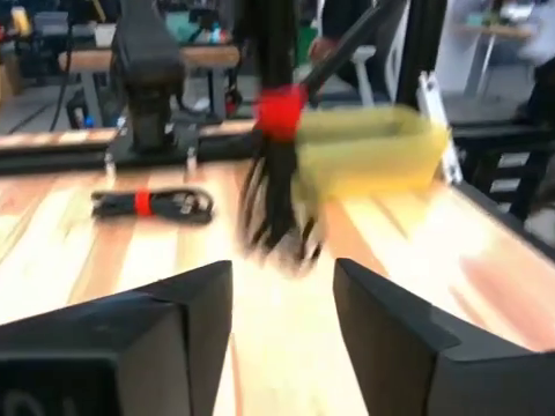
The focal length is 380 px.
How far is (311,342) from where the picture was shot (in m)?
0.251

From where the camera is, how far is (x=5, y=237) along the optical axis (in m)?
0.350

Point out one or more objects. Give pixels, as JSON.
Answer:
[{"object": "hanging cable", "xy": [272, 198]}, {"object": "red band", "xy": [143, 203]}]

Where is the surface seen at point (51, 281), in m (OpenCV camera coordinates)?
(-0.188, 0.061, 0.296)

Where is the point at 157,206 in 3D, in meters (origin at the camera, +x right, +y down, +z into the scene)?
(-0.123, -0.002, 0.375)

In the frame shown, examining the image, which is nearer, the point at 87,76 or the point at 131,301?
the point at 131,301

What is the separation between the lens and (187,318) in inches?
2.61

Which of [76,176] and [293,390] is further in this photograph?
[76,176]

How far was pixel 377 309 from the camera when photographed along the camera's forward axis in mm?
77

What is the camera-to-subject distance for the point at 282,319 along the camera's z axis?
269 millimetres

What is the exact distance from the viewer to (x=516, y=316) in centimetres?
27.9

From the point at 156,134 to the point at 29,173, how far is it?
181 millimetres

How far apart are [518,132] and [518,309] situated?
1.293 ft

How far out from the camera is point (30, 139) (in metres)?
0.603

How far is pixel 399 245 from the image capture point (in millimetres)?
354

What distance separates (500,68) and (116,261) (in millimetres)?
4226

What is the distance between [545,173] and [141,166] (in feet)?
1.998

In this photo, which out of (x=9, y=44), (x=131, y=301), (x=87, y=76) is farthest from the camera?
(x=9, y=44)
